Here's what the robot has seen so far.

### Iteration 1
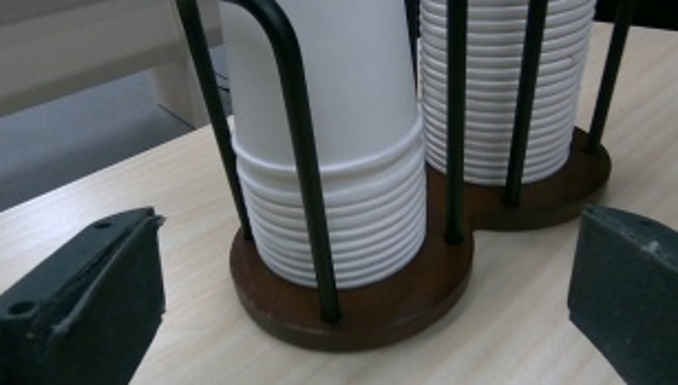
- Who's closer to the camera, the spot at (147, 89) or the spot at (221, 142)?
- The spot at (221, 142).
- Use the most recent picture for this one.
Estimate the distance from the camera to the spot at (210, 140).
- 33.9 centimetres.

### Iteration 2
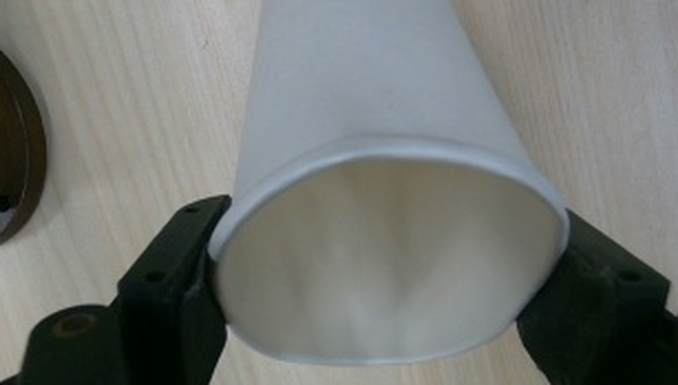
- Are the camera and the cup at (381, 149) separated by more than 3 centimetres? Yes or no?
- Yes.

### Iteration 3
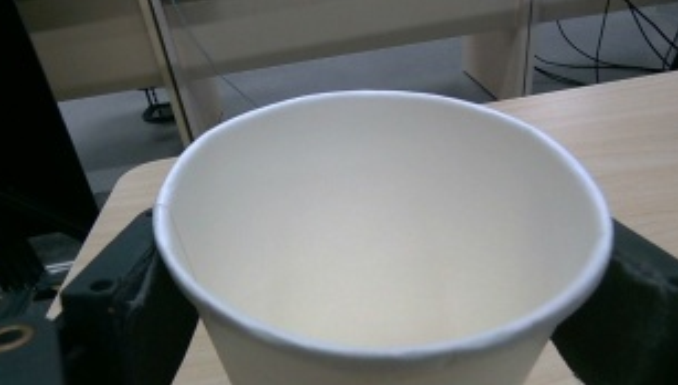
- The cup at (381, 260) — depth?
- 11.2 centimetres.
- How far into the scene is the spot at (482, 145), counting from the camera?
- 9.0 centimetres.
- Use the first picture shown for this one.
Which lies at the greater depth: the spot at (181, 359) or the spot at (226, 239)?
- The spot at (226, 239).
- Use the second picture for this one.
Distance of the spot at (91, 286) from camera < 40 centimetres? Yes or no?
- Yes.

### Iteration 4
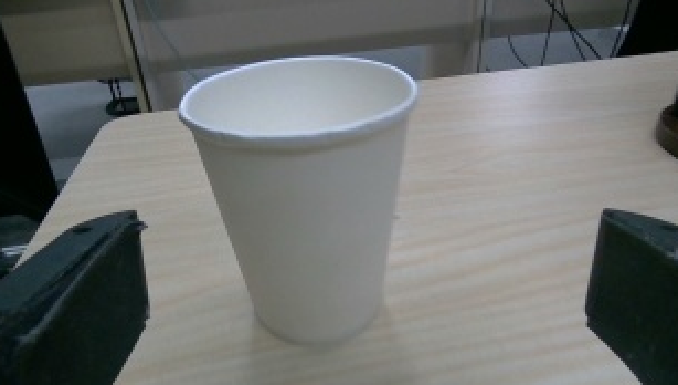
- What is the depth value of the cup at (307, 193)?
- 13.7 centimetres.
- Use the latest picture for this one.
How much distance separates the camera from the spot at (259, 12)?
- 156.1 centimetres.
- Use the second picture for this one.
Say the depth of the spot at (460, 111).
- 6.7 centimetres.
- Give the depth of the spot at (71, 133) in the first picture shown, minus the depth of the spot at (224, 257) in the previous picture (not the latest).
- 192.5 centimetres.
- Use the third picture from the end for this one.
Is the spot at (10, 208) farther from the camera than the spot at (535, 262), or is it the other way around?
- The spot at (10, 208).
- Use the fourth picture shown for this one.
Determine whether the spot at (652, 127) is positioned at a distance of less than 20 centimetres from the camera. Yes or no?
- No.
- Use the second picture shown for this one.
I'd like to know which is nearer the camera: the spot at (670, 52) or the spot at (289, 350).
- The spot at (289, 350).
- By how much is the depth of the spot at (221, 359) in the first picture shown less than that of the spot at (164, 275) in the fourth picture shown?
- 2.8 centimetres.
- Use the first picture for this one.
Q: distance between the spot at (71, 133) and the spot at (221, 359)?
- 216.6 centimetres.
